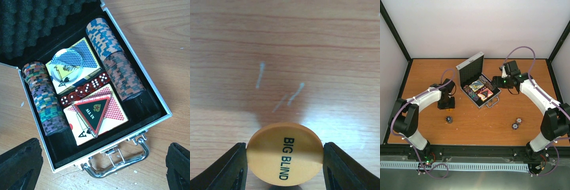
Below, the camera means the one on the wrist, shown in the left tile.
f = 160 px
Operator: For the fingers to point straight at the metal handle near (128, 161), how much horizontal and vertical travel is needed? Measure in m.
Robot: Jog 0.036 meters right and 0.127 meters down.
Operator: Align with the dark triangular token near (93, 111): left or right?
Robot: Going by the photo, left.
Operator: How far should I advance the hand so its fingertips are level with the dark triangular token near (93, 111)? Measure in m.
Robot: Something like 0.131 meters.
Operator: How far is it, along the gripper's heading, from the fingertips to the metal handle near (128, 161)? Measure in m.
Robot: Around 0.091 meters forward.
